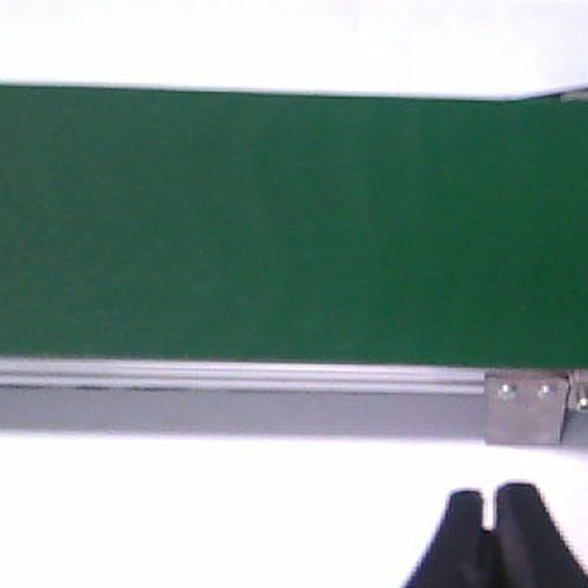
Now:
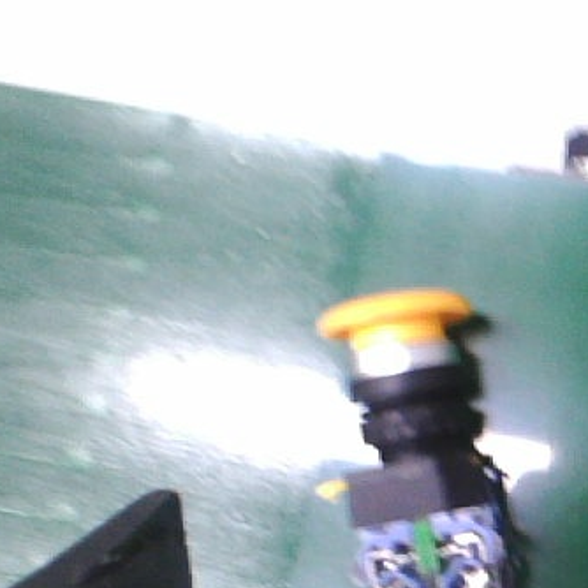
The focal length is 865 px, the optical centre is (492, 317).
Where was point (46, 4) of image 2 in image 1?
[102, 80]
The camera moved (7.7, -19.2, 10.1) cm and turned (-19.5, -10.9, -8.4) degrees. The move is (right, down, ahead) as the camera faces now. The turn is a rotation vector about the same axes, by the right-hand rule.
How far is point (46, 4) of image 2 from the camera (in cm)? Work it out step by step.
Match in image 1: (102, 80)
Lens distortion: small
With the camera's turn undone = (102, 80) rotated by (19.5, 10.9, 8.4) degrees = (302, -307)
Disparity in y = -307 - 4 = -311 px
Pixels from centre = -307 - 317 = -624 px
Depth = (focal length · move down - pixels from centre · move ahead) / disparity = (865 · (-19.2) - (-624) · 10.1) / (-311) = (-16608 - (-6302.4)) / (-311) = -10305.6 / (-311) = 33.1 cm
